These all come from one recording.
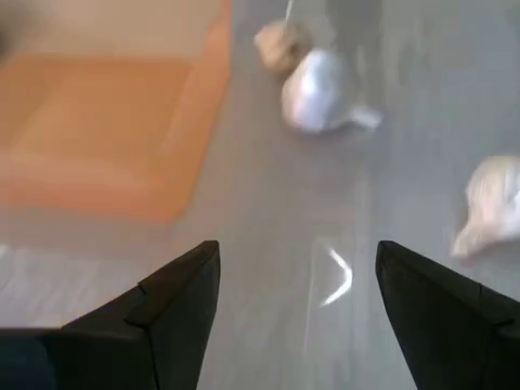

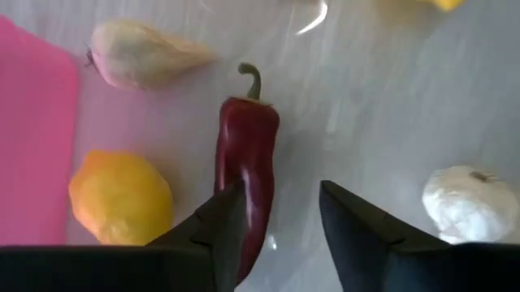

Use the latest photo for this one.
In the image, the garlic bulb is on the left.
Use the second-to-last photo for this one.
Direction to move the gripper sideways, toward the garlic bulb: right.
